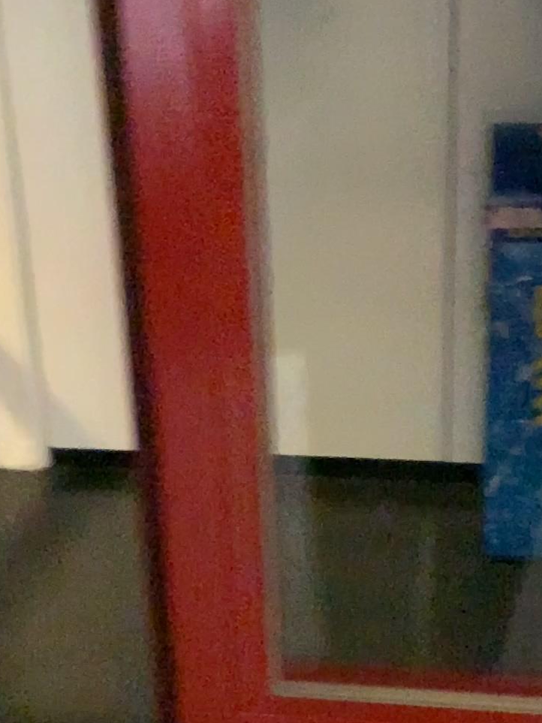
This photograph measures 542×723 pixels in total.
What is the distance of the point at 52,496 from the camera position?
11.8 feet

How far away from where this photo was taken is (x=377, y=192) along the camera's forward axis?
1565 millimetres

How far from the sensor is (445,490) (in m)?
3.40

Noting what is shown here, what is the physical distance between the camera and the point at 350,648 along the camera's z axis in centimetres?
274

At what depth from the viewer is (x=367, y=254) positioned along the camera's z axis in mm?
1557

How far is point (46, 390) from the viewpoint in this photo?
370cm

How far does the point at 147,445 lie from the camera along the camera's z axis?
702 mm

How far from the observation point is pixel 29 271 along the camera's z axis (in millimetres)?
3608

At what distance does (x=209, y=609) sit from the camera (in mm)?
714

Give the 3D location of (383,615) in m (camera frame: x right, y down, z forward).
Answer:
(0.27, 0.60, 2.85)
